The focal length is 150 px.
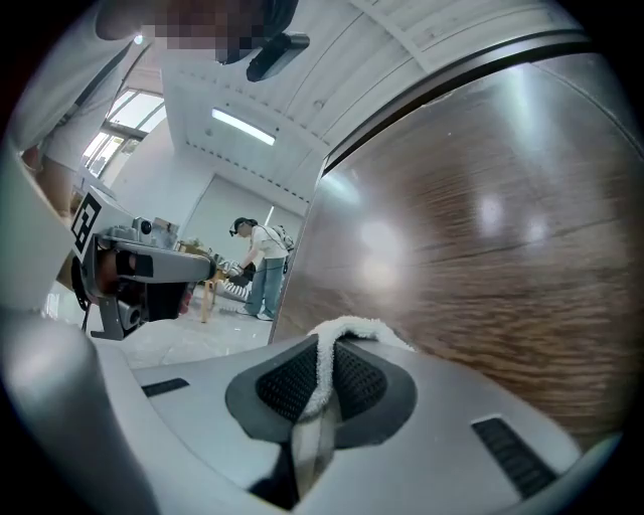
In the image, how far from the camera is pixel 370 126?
0.656ft

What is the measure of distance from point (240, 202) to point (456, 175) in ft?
15.106

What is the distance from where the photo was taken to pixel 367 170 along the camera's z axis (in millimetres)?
177

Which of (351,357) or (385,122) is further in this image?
(385,122)

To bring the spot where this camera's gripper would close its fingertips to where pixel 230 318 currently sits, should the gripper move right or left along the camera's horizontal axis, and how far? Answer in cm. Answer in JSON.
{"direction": "left", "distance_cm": 104.7}

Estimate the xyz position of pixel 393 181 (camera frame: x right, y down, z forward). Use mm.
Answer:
(69, -77, 137)

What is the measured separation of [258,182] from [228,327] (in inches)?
152.04

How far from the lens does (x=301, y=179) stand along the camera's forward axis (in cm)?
351.5

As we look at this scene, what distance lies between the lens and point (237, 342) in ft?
3.055

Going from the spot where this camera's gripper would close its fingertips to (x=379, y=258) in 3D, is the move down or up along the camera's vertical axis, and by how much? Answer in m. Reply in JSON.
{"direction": "up", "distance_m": 0.053}

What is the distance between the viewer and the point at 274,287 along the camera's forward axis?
1797 millimetres

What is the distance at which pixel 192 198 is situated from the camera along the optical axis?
114.21 inches

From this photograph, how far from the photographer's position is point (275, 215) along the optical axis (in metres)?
4.241

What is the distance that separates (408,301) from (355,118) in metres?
2.775

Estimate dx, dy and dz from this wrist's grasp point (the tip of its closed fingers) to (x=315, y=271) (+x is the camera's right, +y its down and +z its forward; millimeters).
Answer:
(-7, -36, 95)

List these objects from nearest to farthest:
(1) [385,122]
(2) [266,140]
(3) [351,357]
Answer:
1. (3) [351,357]
2. (1) [385,122]
3. (2) [266,140]

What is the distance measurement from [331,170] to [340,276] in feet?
0.711

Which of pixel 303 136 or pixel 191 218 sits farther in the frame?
pixel 191 218

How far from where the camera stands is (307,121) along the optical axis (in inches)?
78.63

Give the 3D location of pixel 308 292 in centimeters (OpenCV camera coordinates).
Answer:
(-2.3, 4.5, 19.8)

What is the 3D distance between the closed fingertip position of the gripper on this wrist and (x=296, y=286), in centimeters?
12.8

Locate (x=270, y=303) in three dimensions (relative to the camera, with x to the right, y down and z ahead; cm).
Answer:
(-69.7, 56.6, 179.0)

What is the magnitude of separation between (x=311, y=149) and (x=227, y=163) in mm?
2427

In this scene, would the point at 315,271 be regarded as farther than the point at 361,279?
Yes

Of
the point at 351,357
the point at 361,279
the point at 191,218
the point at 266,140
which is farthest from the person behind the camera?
the point at 191,218

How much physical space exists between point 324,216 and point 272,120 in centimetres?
293.8

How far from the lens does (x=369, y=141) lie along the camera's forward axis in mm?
189
